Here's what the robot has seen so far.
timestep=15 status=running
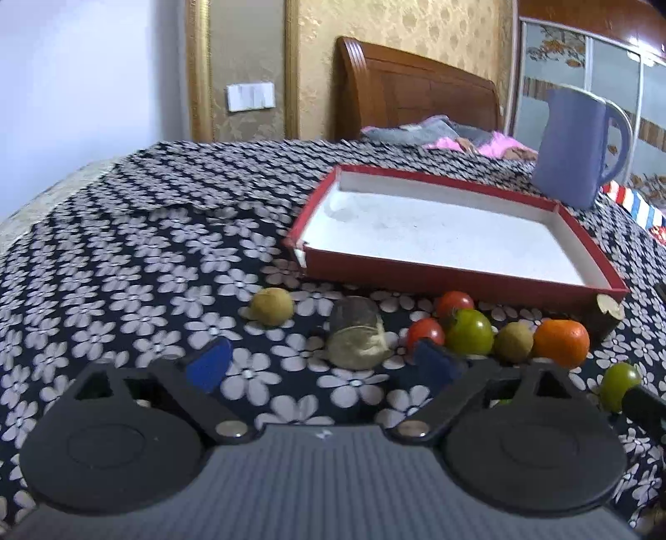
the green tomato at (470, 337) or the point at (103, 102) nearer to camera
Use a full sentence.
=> Between the green tomato at (470, 337) and the point at (103, 102), the one closer to the camera is the green tomato at (470, 337).
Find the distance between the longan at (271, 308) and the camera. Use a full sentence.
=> The range from the camera to the longan at (271, 308) is 199 millimetres.
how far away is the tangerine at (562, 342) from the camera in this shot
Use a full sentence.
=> The z-distance from the camera to the tangerine at (562, 342) is 149 millimetres.
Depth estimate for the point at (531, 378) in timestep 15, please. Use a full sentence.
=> The point at (531, 378) in timestep 15 sits 70 millimetres from the camera.
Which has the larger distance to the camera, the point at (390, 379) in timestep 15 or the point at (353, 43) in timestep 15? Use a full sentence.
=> Of the pair the point at (390, 379) in timestep 15 and the point at (353, 43) in timestep 15, the one farther out is the point at (353, 43) in timestep 15.
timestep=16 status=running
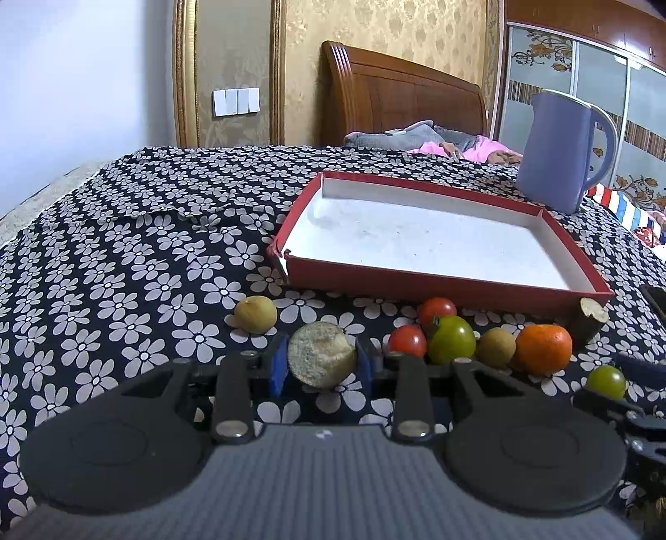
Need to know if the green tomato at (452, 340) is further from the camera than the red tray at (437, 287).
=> no
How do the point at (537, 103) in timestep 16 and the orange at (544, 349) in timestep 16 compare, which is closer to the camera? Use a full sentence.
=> Of the point at (537, 103) in timestep 16 and the orange at (544, 349) in timestep 16, the one in front from the camera's view is the orange at (544, 349) in timestep 16.
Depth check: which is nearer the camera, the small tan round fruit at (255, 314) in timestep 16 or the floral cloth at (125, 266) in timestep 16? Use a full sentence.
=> In the comparison between the small tan round fruit at (255, 314) in timestep 16 and the floral cloth at (125, 266) in timestep 16, the closer to the camera is the small tan round fruit.
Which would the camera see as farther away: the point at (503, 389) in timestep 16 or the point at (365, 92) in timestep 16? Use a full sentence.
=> Between the point at (503, 389) in timestep 16 and the point at (365, 92) in timestep 16, the more distant from the lens is the point at (365, 92) in timestep 16.
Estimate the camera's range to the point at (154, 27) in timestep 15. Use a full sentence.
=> The point at (154, 27) in timestep 15 has a depth from the camera of 633 millimetres.
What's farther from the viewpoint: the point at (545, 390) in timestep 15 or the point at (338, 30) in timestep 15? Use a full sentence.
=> Comparing how far the point at (545, 390) in timestep 15 and the point at (338, 30) in timestep 15 are from the camera, the farther is the point at (338, 30) in timestep 15.
